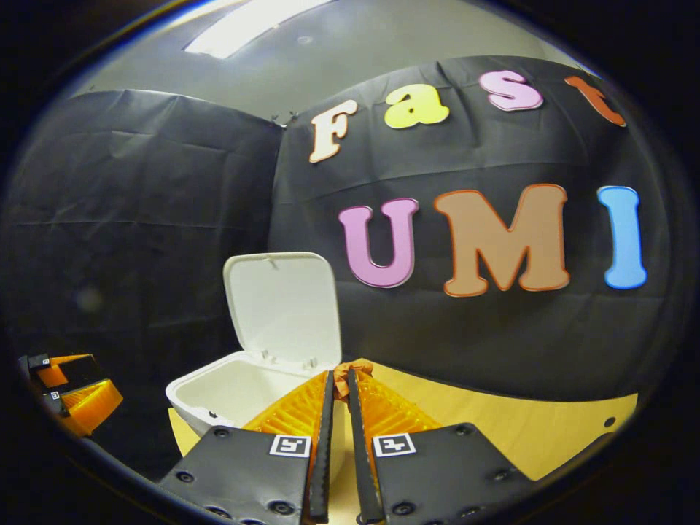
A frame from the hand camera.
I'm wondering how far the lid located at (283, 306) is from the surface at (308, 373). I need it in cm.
Roughly 10cm
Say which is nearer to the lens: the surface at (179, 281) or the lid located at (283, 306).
The lid located at (283, 306)
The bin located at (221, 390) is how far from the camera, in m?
Roughly 0.25m
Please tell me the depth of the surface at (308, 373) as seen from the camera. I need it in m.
Roughly 0.27m
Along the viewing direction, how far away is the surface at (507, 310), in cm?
Roughly 46cm
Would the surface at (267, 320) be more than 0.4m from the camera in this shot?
No
